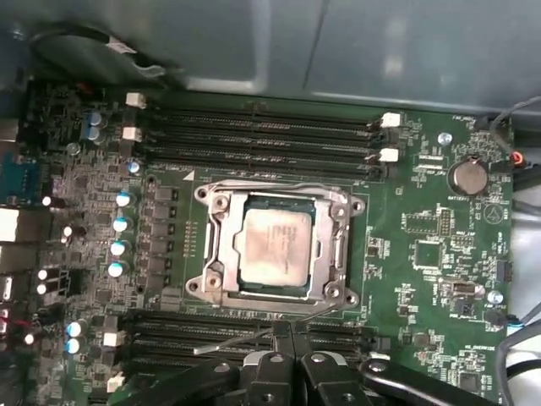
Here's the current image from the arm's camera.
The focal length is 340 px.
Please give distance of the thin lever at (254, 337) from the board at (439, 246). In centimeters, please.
Roughly 12.4 centimetres.
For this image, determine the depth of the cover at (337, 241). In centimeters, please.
Roughly 19.6 centimetres.
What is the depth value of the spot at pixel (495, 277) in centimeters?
Roughly 20.2 centimetres.
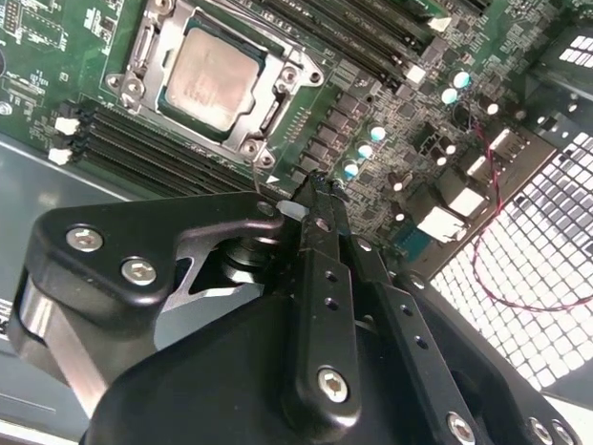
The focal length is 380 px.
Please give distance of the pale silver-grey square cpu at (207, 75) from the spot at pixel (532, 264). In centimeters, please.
Roughly 18.1 centimetres.
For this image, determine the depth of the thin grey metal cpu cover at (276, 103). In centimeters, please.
Roughly 20.4 centimetres.
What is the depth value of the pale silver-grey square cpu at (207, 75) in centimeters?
Roughly 19.3 centimetres.
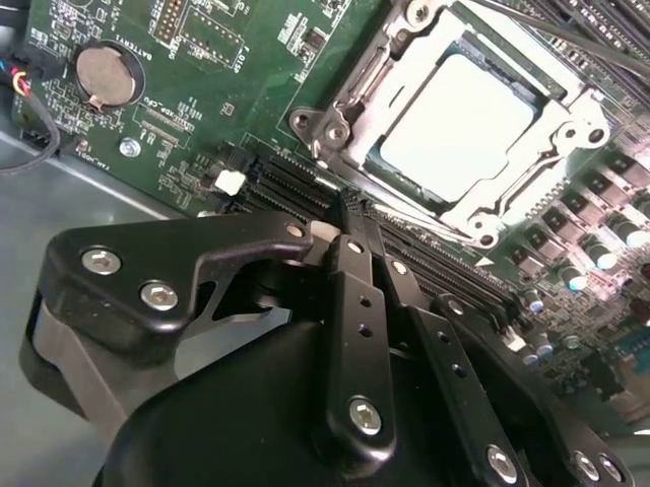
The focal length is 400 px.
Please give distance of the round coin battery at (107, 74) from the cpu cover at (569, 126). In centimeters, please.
Roughly 16.2 centimetres.
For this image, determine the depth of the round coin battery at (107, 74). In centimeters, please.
Roughly 13.8 centimetres.
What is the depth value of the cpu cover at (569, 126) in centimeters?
Roughly 14.0 centimetres.
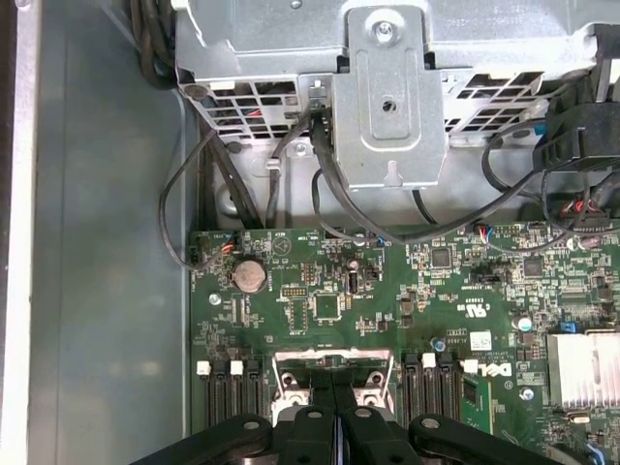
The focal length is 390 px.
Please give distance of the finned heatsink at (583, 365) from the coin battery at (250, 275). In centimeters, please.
Roughly 20.9 centimetres.
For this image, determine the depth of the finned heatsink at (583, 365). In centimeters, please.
Roughly 22.8 centimetres.
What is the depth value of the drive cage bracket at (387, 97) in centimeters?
Roughly 17.1 centimetres.
